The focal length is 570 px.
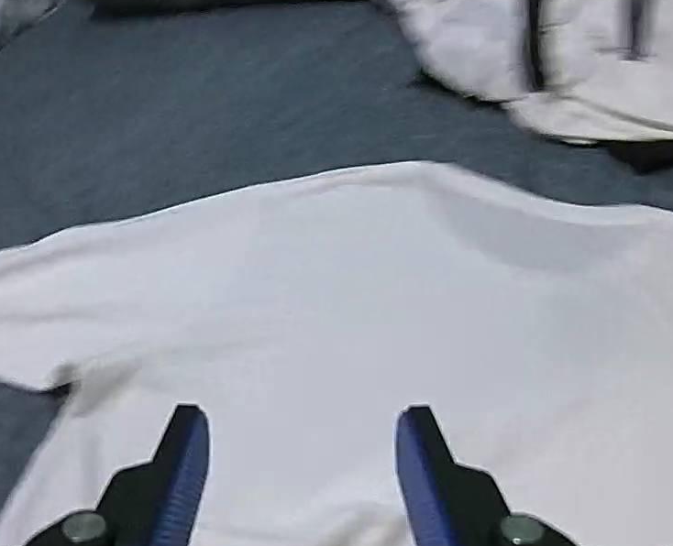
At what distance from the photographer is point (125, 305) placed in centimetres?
38.1

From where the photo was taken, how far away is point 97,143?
566 millimetres

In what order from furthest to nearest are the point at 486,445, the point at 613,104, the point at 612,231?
the point at 613,104, the point at 612,231, the point at 486,445

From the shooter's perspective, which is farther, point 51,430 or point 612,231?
point 612,231

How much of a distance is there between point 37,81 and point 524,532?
857 millimetres

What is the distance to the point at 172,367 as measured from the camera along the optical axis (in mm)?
340

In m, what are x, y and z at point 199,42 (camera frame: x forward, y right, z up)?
(0.694, -0.179, 0.309)

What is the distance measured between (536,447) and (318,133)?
13.41 inches

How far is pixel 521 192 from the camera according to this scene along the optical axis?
0.41 m

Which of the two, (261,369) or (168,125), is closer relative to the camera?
(261,369)

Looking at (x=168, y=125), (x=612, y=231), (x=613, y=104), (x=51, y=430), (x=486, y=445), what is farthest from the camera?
(x=168, y=125)

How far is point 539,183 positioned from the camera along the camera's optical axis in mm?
426

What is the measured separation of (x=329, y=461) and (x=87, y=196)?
359 mm

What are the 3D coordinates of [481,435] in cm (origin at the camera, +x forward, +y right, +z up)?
(28.7, 7.9, -8.7)

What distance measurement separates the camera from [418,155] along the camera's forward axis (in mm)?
465

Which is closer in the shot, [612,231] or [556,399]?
[556,399]

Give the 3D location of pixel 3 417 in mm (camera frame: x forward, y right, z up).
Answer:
(334, -230, -100)

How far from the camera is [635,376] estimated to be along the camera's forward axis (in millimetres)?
293

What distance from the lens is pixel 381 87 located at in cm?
54.9

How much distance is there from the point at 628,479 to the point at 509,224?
0.20 metres

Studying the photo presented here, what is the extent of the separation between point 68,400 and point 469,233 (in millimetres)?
296

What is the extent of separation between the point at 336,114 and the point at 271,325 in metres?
0.25

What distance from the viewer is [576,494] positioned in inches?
10.02
